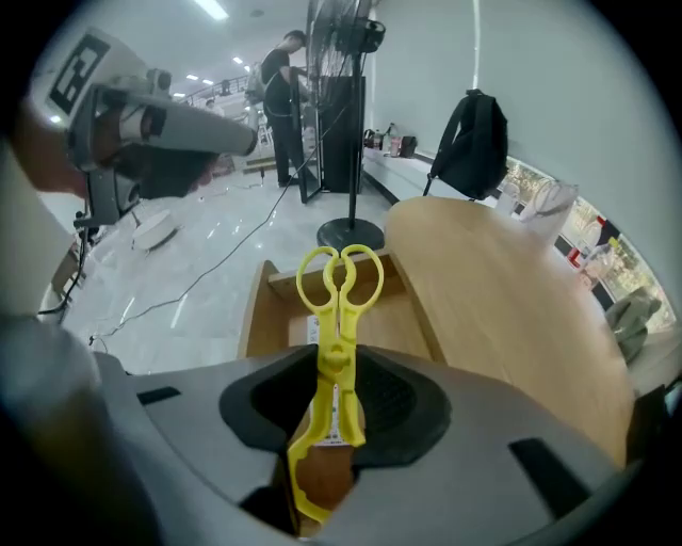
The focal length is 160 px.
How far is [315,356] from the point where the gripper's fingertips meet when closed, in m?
0.01

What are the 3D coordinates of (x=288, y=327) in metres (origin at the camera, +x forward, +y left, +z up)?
(0.272, 0.090, -0.107)

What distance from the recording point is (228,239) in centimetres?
106.7

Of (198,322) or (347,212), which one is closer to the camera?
(198,322)

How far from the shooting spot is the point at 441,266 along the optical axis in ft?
0.59

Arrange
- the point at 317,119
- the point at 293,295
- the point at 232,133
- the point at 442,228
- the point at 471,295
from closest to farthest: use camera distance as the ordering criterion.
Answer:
the point at 232,133
the point at 471,295
the point at 442,228
the point at 293,295
the point at 317,119

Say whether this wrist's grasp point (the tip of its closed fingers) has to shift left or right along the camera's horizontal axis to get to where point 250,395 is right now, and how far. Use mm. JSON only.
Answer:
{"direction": "left", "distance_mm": 24}

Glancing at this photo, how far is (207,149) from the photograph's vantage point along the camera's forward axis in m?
0.08

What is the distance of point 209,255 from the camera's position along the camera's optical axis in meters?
0.94

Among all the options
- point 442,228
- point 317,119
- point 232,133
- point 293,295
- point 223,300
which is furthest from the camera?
point 317,119

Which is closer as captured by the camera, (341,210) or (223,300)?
(223,300)

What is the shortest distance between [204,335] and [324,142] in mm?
1695

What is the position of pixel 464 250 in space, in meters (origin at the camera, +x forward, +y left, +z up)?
(0.204, -0.189, 0.028)

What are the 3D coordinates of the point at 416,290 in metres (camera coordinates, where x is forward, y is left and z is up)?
(0.156, -0.081, -0.023)

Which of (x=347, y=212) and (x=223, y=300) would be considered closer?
(x=223, y=300)

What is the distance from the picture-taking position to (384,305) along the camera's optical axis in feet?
0.89

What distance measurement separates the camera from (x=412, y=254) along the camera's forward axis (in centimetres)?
19.6

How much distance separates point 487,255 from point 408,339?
18.2 cm

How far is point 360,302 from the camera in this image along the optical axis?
28.3 centimetres

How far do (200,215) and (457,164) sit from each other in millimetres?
2224

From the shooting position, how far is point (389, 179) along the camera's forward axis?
4.392ft

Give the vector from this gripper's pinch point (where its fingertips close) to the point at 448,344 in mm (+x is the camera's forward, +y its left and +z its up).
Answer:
(8, -101, -12)

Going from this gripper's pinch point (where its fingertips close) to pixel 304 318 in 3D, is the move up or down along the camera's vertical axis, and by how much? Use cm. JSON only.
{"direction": "down", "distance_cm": 3.7}

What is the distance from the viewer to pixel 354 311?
4.74 inches

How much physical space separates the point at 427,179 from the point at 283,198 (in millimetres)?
1311

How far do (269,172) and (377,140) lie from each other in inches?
73.93

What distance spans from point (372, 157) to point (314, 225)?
1206 millimetres
